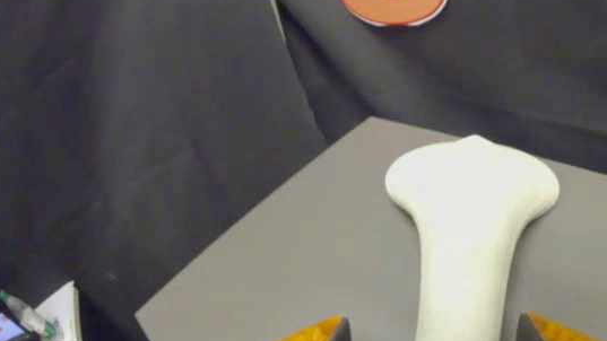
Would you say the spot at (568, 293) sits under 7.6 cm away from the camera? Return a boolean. false
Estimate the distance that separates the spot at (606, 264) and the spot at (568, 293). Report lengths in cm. 3.0
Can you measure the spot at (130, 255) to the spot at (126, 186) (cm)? 15.8
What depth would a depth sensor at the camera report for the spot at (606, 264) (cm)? 13.0
